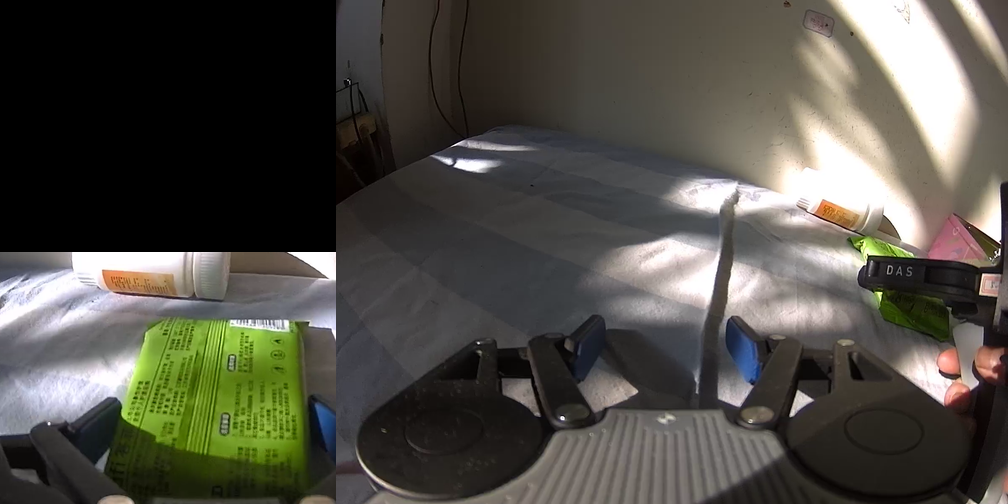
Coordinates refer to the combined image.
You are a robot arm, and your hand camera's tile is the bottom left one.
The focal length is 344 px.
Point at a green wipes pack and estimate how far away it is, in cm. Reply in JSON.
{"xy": [218, 398], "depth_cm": 12.1}
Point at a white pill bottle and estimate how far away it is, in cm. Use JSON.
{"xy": [153, 264], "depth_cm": 19.6}
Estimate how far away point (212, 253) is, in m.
0.194
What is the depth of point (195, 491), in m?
0.095
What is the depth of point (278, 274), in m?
0.248
